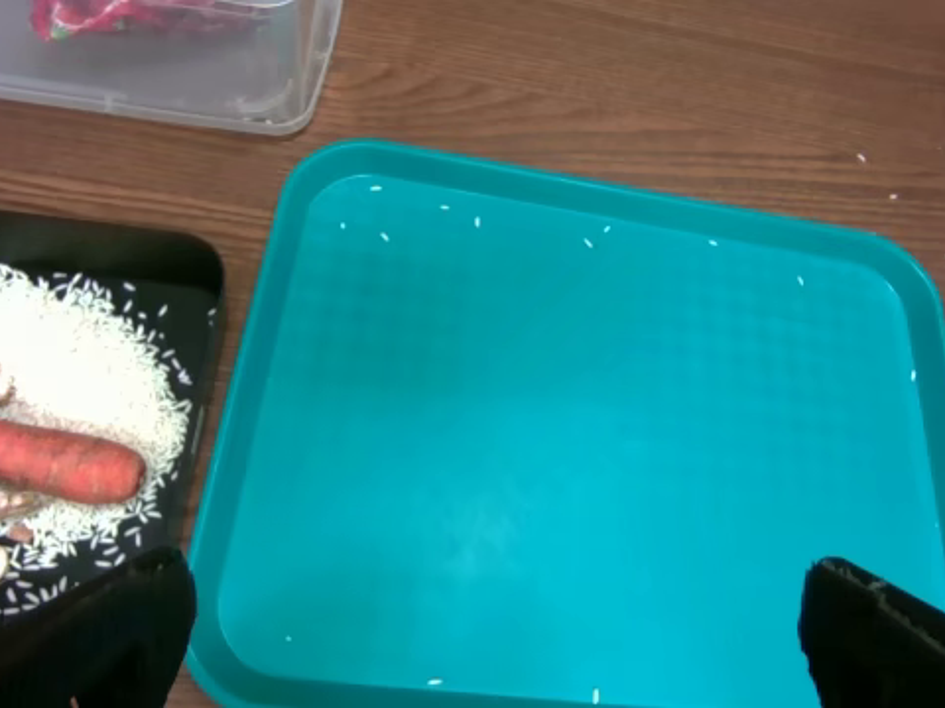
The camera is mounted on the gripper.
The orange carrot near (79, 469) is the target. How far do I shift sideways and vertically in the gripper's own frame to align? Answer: Left 18.4 centimetres, down 9.5 centimetres.
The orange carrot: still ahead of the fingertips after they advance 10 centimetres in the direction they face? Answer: Yes.
